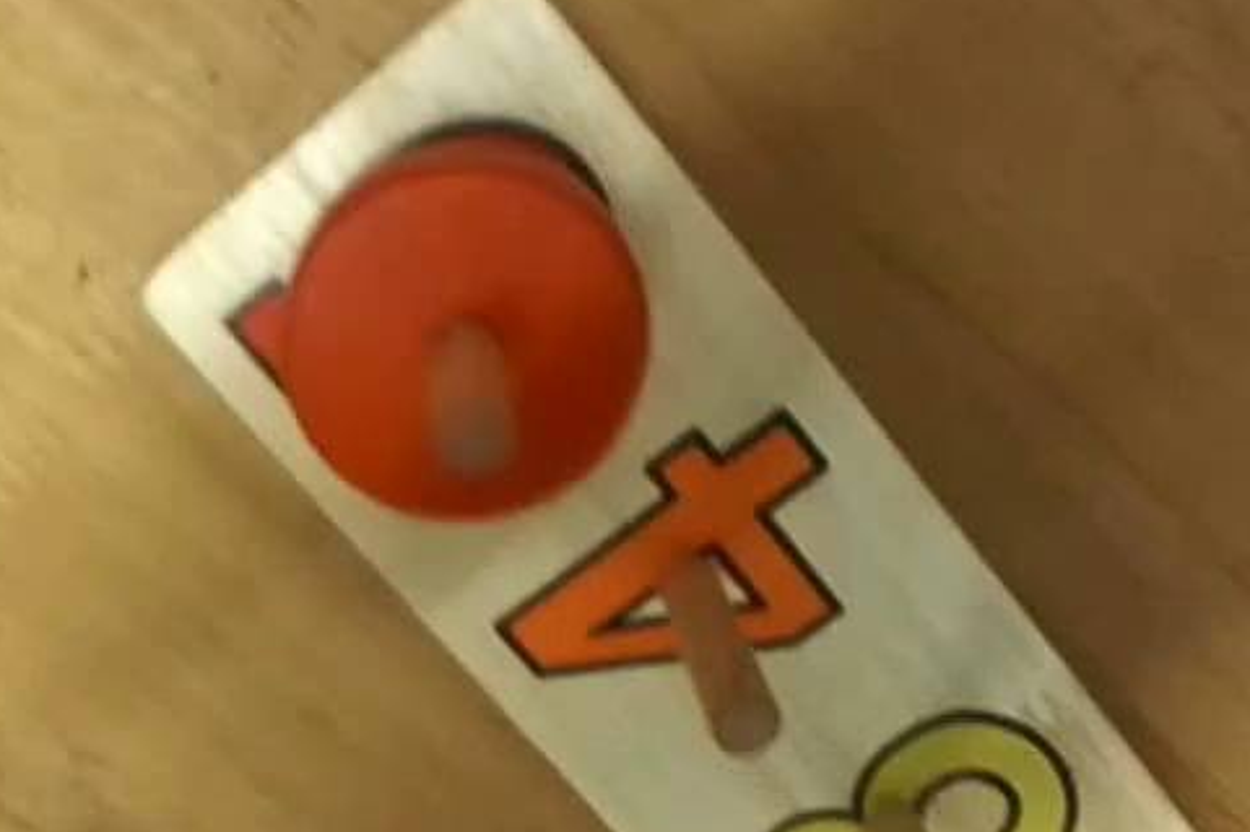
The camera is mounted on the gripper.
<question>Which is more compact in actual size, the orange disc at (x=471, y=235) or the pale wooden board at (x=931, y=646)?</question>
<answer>orange disc</answer>
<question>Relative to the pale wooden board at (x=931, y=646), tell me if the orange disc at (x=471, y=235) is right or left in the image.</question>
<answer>left</answer>
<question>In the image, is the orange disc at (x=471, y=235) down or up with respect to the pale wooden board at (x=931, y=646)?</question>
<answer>up</answer>
